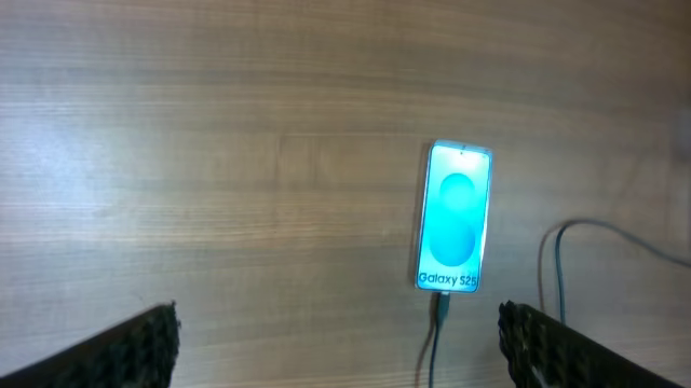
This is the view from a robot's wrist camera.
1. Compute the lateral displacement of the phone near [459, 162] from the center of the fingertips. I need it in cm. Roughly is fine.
11 cm to the right
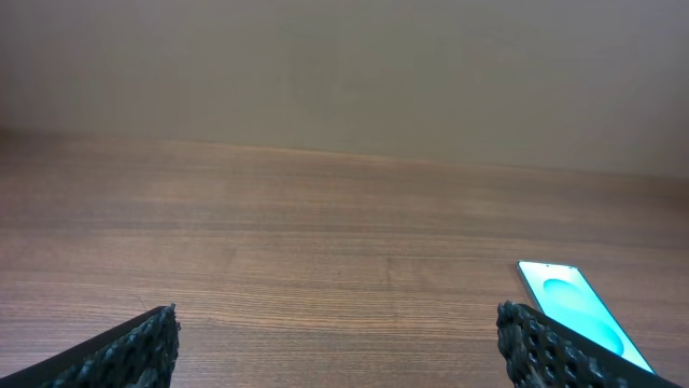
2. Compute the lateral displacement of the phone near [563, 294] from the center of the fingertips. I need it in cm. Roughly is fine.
22 cm to the right
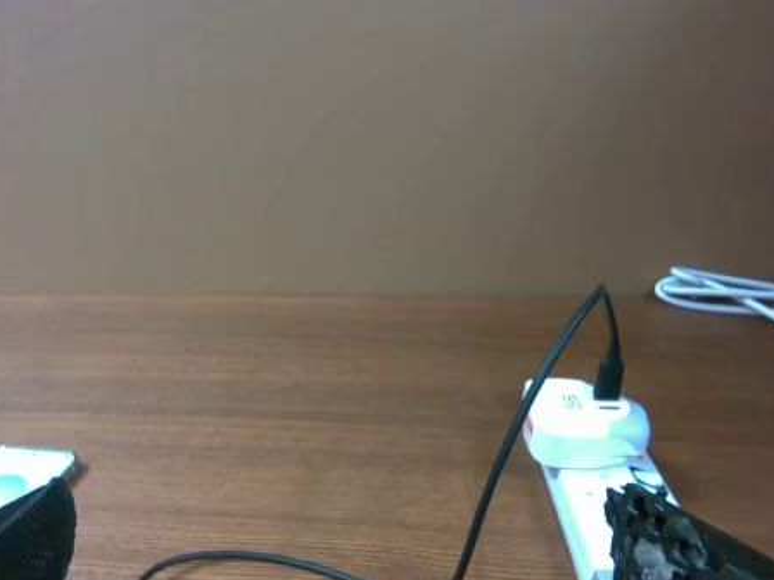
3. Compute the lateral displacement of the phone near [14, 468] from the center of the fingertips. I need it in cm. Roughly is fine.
22 cm to the left
